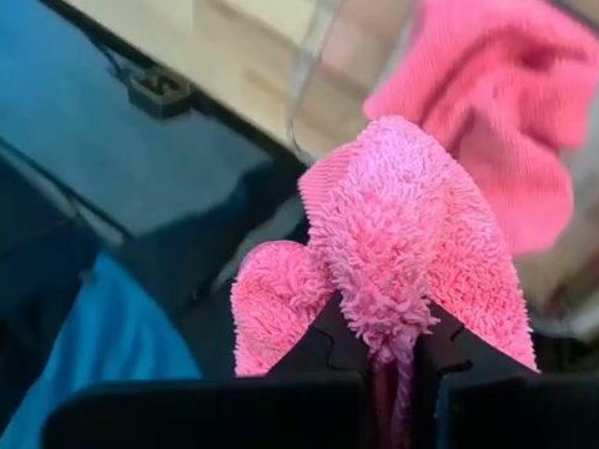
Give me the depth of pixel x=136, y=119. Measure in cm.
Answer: The camera is 52.4 cm from pixel x=136, y=119.
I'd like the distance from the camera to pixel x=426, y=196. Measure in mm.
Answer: About 94 mm.
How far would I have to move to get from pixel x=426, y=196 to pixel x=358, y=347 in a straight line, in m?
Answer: About 0.044 m, straight-line.
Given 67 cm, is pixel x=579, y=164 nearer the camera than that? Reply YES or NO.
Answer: YES.
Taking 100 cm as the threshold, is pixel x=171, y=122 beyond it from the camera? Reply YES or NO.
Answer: NO.
